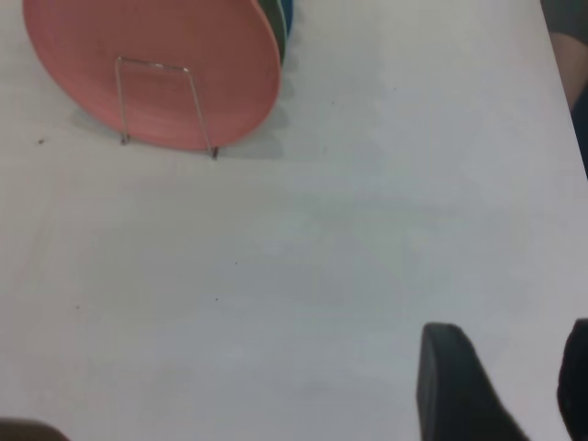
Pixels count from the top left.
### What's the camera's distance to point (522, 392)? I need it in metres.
0.429

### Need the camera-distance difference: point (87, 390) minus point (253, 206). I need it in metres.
-0.088

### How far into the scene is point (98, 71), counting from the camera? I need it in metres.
0.477

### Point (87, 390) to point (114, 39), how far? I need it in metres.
0.271

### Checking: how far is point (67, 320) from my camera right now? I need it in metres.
0.434

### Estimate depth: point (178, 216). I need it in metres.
0.487

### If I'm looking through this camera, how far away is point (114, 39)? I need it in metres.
0.448

